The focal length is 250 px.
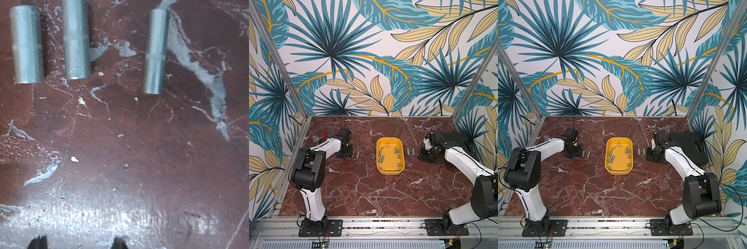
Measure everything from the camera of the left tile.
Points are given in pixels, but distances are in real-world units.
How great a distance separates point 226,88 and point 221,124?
2.1 centimetres

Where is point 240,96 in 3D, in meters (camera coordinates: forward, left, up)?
(0.165, -0.067, 0.016)

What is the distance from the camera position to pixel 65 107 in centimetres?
17.2

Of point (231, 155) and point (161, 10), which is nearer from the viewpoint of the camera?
point (161, 10)

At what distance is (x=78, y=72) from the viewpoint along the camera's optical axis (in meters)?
0.15

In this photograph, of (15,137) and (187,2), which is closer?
(187,2)

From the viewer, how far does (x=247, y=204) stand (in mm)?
177

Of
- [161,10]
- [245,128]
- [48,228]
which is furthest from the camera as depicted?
[48,228]

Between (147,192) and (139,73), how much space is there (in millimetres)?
76

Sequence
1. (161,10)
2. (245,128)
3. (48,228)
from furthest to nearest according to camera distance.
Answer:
(48,228)
(245,128)
(161,10)

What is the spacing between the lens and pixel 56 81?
0.555ft

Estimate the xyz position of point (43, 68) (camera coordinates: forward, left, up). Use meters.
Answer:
(0.159, 0.056, 0.035)

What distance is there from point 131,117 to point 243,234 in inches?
3.93

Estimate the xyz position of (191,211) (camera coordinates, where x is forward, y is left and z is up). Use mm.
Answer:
(180, -42, -54)

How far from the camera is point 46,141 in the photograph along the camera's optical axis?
0.18 metres

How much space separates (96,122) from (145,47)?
57mm

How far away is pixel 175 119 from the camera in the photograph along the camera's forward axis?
0.17 m

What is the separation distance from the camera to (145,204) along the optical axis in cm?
18.1

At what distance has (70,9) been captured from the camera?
146 millimetres

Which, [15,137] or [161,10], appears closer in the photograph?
[161,10]

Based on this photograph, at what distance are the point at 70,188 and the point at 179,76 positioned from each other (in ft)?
0.35

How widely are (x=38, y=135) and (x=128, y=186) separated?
0.243ft

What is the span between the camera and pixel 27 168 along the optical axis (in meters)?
0.18
